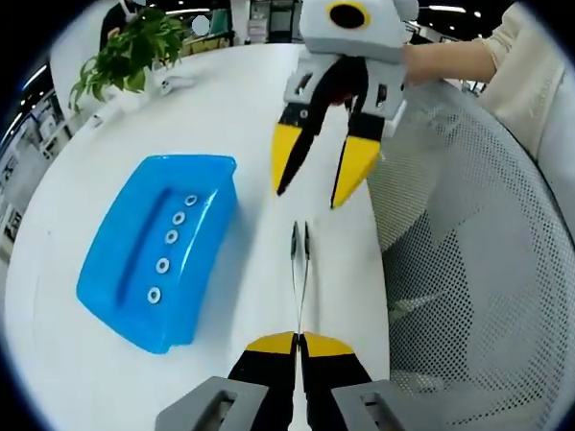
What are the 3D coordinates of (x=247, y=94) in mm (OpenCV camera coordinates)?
(-94, -272, 390)

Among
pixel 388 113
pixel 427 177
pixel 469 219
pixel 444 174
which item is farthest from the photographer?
pixel 427 177

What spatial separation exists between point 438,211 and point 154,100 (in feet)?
2.369

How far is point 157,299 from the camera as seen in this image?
14.3cm

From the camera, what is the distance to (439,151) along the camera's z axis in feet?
0.578

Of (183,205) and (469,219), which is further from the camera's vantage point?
(183,205)

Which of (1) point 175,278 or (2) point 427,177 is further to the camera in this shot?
(2) point 427,177

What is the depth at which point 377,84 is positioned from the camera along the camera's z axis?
0.107 metres

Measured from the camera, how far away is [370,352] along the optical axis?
0.124 m

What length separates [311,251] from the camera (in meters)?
0.178

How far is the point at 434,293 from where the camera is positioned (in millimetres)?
139

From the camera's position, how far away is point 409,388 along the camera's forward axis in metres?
0.099

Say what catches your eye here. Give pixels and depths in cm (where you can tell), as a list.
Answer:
- tweezers (307,243): 18.3 cm
- container (112,276)

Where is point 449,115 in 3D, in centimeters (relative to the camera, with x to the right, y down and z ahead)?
(18.5, -12.5, 15.9)

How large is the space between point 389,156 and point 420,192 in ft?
0.239

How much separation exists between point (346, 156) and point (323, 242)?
3.68 inches

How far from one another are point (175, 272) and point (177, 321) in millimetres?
64

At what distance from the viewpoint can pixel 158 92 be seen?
1.483 ft
